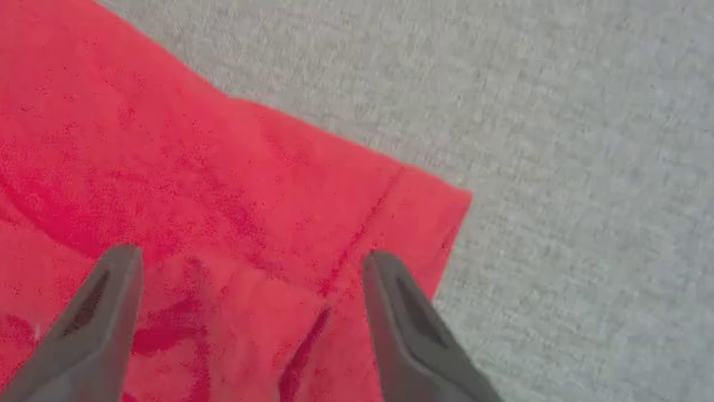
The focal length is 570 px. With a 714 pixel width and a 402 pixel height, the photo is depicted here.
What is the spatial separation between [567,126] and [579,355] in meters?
0.06

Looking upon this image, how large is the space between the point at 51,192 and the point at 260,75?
0.214 ft

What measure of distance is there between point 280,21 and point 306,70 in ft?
0.06

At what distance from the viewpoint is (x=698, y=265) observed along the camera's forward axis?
0.15 metres

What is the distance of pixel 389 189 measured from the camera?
146 millimetres

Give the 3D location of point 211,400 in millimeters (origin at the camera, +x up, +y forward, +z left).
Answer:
(-46, 126, 33)

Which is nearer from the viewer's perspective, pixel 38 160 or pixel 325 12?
pixel 38 160

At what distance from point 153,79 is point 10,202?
5.1 centimetres

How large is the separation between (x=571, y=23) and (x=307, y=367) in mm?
115

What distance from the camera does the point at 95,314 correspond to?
0.08 m

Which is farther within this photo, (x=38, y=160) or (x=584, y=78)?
(x=584, y=78)

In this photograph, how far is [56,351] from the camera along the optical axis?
0.07m

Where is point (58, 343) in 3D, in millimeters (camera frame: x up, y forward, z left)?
(-20, 74, 42)

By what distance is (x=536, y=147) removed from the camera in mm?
156

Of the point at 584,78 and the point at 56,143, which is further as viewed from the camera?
the point at 584,78

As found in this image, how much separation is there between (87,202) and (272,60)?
0.06m

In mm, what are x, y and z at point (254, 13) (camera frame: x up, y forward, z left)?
(54, 162, 29)

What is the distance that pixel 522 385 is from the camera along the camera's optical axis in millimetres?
140

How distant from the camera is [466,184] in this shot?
0.498ft

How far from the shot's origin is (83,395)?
70 mm

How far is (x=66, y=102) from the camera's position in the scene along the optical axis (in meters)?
0.14
